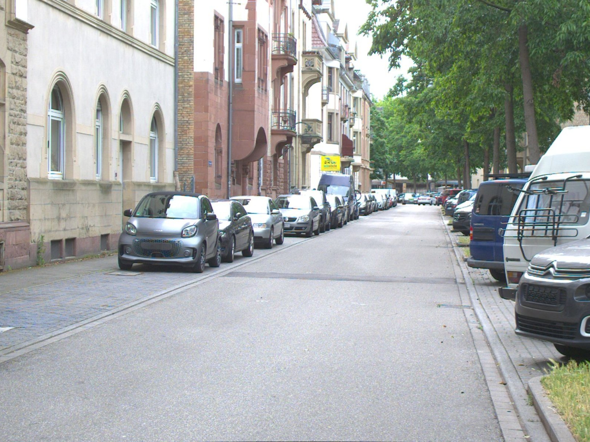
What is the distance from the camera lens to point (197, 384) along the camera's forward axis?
1082 centimetres

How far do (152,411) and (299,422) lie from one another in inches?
45.8

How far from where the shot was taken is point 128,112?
30.5 meters

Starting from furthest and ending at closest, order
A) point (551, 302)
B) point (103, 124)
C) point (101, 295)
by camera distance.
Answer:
point (103, 124)
point (101, 295)
point (551, 302)

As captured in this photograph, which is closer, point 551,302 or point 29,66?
point 551,302

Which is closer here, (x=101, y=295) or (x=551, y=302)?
(x=551, y=302)

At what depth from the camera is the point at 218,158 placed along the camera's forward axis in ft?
142

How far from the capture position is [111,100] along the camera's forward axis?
29.6 meters

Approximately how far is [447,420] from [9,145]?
49.5 ft

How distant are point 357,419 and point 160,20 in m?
26.0

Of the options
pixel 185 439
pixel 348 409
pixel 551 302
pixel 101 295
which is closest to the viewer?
pixel 185 439

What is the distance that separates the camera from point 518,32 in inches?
1263

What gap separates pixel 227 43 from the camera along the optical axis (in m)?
45.2

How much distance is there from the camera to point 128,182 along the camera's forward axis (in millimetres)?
30563

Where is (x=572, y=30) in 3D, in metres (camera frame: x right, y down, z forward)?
(6.75, -4.60, 30.66)

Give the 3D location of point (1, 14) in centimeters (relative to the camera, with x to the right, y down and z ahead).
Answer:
(-504, -352, 2165)

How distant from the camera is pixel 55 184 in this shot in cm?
2475

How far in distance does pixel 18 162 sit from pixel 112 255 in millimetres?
6422

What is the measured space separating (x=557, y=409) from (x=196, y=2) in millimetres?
35774

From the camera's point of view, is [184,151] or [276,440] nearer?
[276,440]

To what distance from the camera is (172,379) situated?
11063mm

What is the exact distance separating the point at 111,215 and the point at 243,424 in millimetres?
20489

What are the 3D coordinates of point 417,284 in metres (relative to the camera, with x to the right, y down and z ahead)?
(2.26, 1.16, 23.33)
